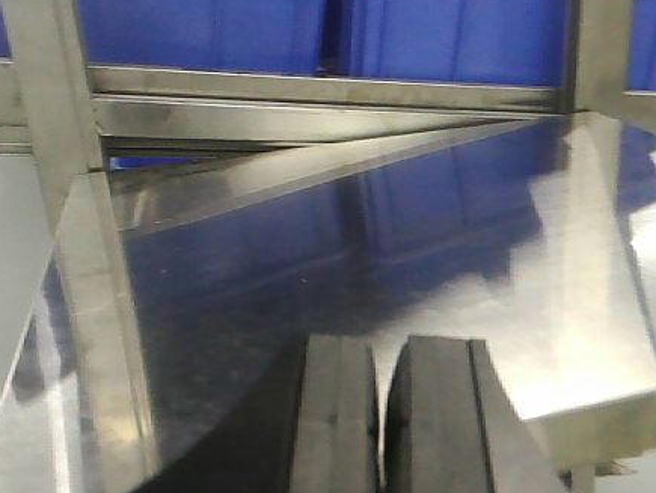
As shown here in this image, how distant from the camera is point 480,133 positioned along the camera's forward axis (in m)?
0.83

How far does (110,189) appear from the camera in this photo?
712 millimetres

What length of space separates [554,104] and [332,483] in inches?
35.34

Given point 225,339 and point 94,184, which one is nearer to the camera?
point 225,339

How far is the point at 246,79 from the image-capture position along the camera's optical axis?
0.83 meters

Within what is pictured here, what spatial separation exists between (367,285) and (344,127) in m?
0.39

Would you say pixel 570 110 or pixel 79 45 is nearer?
pixel 79 45

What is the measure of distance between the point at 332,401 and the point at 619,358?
0.33 meters

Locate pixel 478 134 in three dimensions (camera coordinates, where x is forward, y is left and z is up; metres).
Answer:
(0.826, -0.169, 0.126)

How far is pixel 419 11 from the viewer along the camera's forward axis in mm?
878

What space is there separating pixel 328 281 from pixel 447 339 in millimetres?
381

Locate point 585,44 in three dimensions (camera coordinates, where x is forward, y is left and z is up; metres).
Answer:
(0.862, -0.304, 0.239)

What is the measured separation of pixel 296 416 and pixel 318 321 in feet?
1.14

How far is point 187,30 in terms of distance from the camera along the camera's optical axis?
87.3cm

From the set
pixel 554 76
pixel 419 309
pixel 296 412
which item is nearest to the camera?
pixel 296 412

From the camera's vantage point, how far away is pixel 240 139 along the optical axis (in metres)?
0.81

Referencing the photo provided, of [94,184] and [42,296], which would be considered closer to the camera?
[42,296]

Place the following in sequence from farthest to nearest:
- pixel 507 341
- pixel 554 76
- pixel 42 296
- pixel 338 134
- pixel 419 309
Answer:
pixel 554 76, pixel 338 134, pixel 42 296, pixel 419 309, pixel 507 341

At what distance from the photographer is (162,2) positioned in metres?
0.85

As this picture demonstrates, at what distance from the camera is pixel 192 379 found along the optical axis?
1.267ft

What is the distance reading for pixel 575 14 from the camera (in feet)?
2.81

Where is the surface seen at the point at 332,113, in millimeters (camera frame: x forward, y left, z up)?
(828, -5, 149)

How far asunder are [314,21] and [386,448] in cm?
86.7
